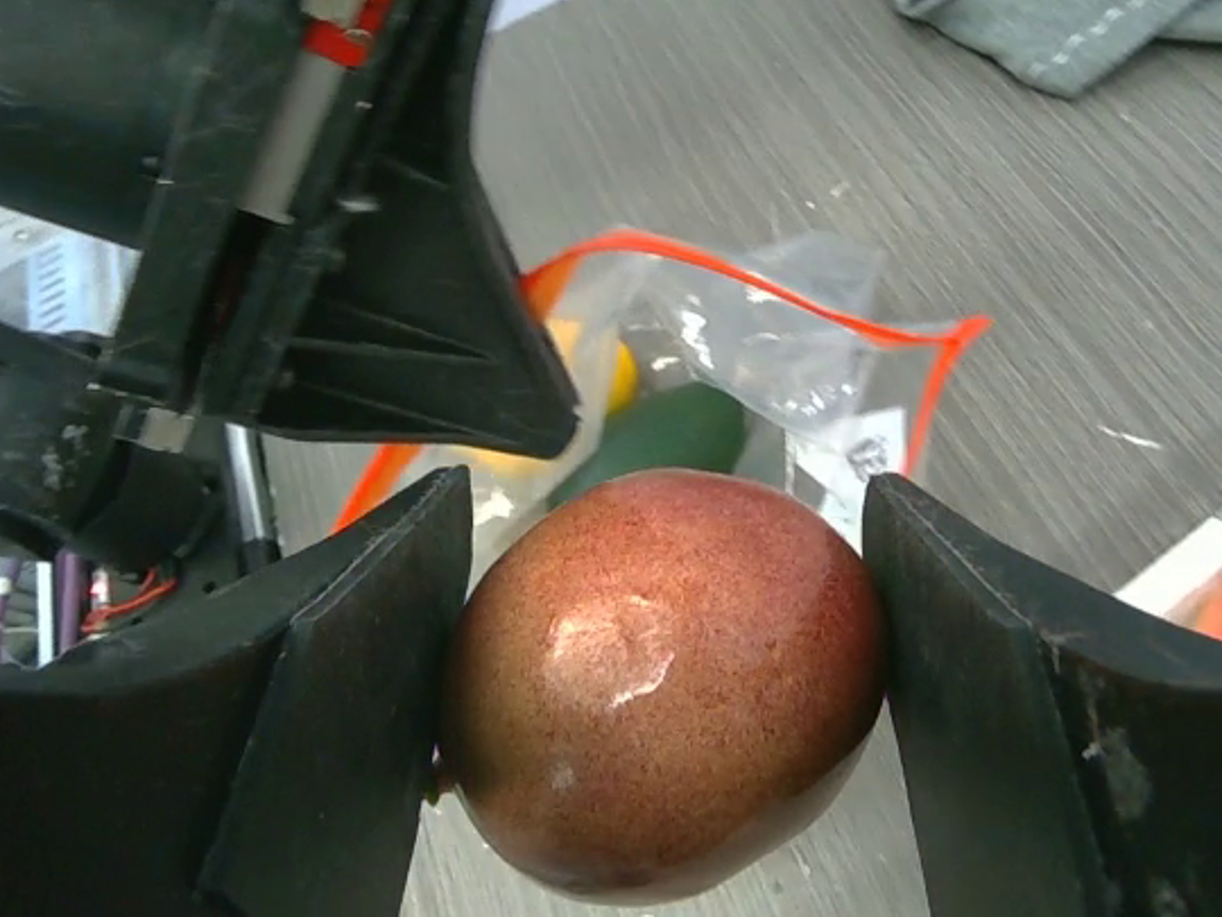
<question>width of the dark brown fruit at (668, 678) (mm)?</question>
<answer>around 60 mm</answer>
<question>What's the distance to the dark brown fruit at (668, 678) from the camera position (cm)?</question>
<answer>around 10.4 cm</answer>
